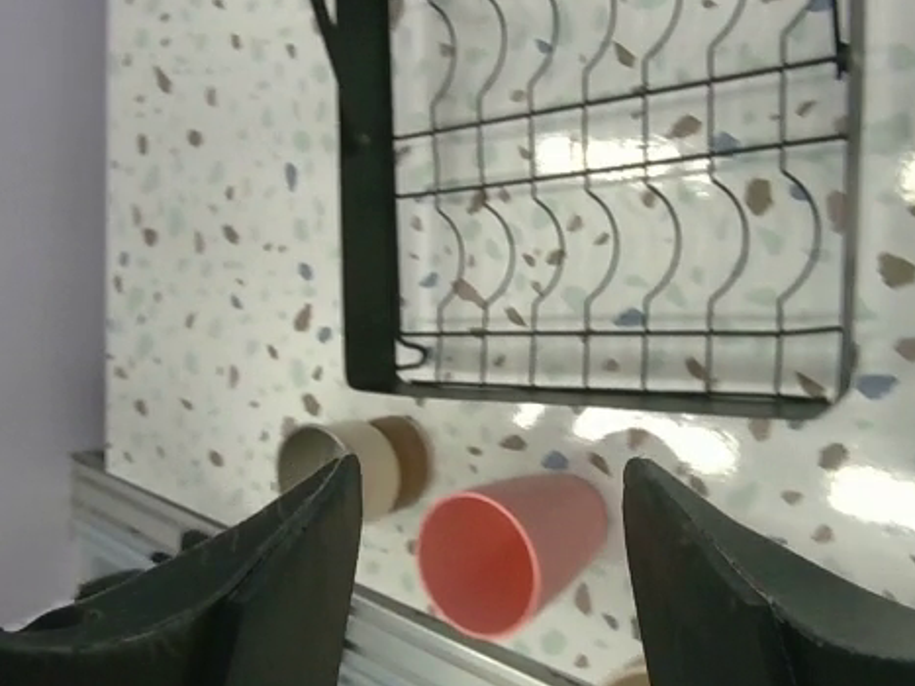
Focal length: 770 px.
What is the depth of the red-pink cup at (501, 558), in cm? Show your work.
Physical size ≈ 11.2 cm
Edge pixels: (424, 581), (607, 529)
Size in the image = √((607 − 424)² + (581 − 529)²) = 190 px
Depth = focal length × physical size ÷ size in the image = 770 × 11.2 ÷ 190 = 45.4 cm
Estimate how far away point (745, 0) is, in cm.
39.4
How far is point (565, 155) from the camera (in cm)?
45.9
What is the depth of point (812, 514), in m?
0.404
